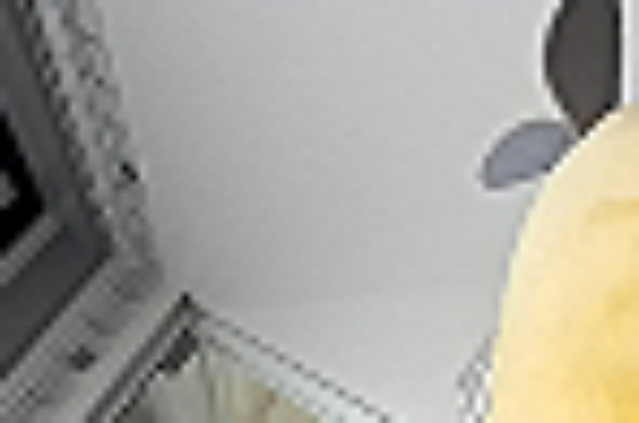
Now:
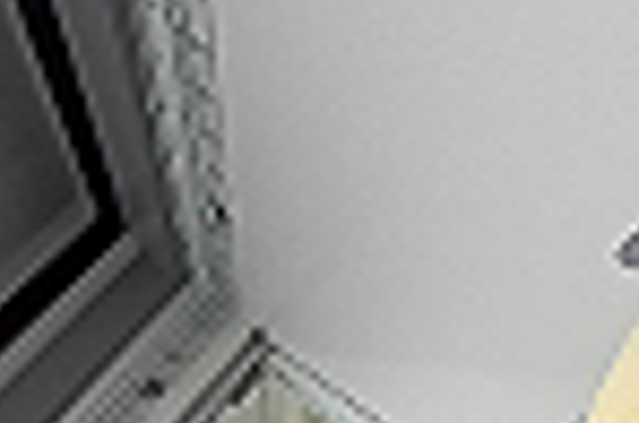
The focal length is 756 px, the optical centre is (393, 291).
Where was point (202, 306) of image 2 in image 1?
[126, 278]
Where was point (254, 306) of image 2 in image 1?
[179, 272]
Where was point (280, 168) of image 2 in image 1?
[174, 108]
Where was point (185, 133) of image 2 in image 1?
[81, 88]
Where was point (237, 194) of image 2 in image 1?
[141, 149]
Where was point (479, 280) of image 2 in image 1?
[367, 193]
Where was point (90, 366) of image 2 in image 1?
[18, 342]
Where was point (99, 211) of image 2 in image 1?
[15, 192]
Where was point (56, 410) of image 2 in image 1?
out of view
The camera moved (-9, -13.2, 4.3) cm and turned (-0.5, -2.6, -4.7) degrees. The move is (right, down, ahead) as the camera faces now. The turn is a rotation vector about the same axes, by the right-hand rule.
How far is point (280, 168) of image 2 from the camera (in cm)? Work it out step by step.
Same point in image 1: (174, 108)
Lens distortion: small
Corrected for the turn = (174, 108) rotated by (0.5, 2.6, 4.7) degrees = (226, 87)
Shift in y = 87 - 168 = -81 px
Pixels from centre = 87 - 291 = -204 px
Depth = (focal length * move down - pixels from centre * move ahead) / shift = (756 * (-13.2) - (-204) * 4.3) / (-81) = (-9979.2 - (-877.2)) / (-81) = -9102 / (-81) = 112.4 cm
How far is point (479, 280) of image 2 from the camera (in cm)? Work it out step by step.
Same point in image 1: (367, 193)
Lens distortion: small
Corrected for the turn = (367, 193) rotated by (0.5, 2.6, 4.7) degrees = (410, 186)
Shift in y = 186 - 280 = -94 px
Pixels from centre = 186 - 291 = -105 px
Depth = (focal length * move down - pixels from centre * move ahead) / shift = (756 * (-13.2) - (-105) * 4.3) / (-94) = (-9979.2 - (-451.5)) / (-94) = -9527.7 / (-94) = 101.4 cm
